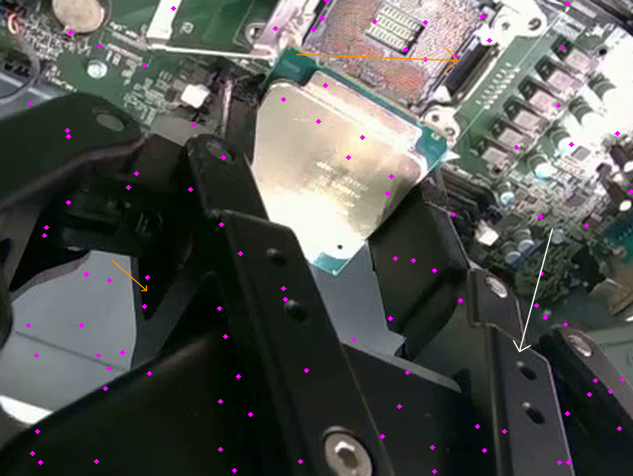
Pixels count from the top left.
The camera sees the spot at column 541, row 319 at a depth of 0.333 metres.
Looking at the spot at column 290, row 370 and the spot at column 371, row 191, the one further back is the spot at column 371, row 191.
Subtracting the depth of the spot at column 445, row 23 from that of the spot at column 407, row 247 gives -0.087 metres.
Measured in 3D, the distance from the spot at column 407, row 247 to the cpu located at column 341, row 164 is 0.025 metres.
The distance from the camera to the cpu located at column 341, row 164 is 0.145 metres.
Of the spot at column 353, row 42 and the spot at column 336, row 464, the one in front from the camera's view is the spot at column 336, row 464.
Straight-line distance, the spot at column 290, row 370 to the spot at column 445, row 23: 0.198 metres.
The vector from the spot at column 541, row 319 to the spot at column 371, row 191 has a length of 0.218 metres.
